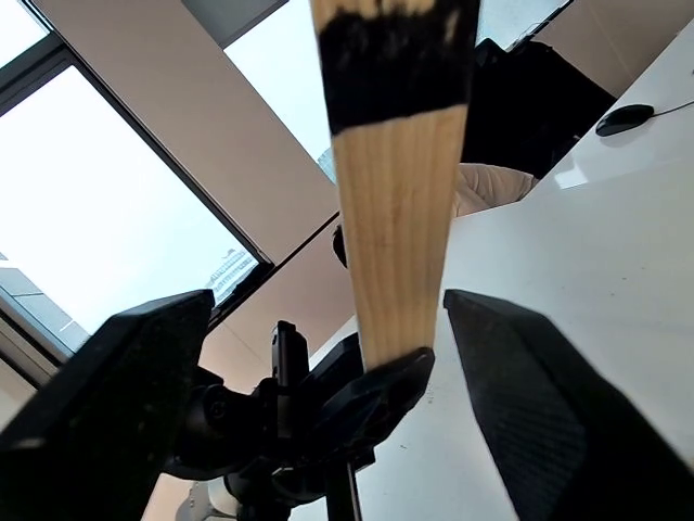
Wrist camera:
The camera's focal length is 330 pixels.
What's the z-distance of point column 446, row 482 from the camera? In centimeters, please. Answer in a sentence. The camera is separated from point column 446, row 482 by 33.4 cm.
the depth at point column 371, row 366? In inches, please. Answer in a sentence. The z-distance from the camera to point column 371, row 366 is 4.3 in.
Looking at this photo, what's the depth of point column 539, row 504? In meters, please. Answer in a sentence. In this image, the depth of point column 539, row 504 is roughly 0.058 m.
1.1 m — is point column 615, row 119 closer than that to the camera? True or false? True
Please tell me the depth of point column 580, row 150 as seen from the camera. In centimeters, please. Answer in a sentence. Point column 580, row 150 appears at a camera distance of 72.1 cm.
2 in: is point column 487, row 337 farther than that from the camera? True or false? True
